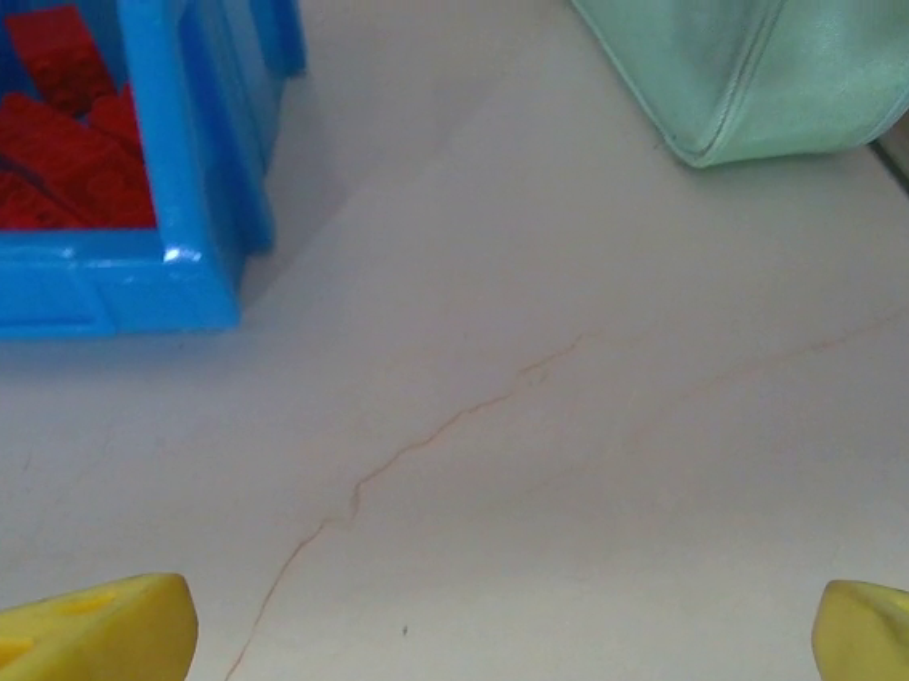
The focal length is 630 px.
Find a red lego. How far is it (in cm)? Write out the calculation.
Location: (50, 39)
Endpoints: (29, 72), (93, 43)
Size in pixels = √((93 − 29)² + (72 − 43)²) = 70 px
True size ≈ 3.0 cm
Depth = focal length × true size / size in pixels = 630 × 3.0 / 70 = 27.0 cm
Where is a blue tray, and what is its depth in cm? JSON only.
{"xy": [207, 64], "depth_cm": 19.4}
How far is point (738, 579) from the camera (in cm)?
19.5
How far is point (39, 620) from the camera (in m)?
0.075
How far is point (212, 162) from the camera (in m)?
0.212
